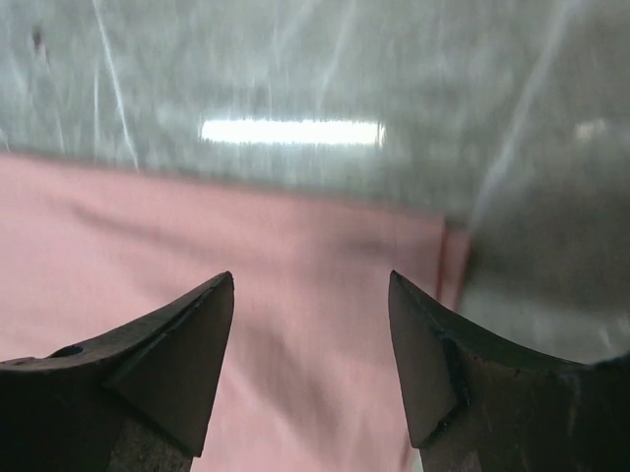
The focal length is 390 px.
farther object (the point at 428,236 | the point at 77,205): The point at 77,205
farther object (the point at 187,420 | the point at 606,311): The point at 606,311
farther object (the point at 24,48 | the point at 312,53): The point at 24,48
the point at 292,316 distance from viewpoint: 20 cm
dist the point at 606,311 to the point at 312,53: 16 cm
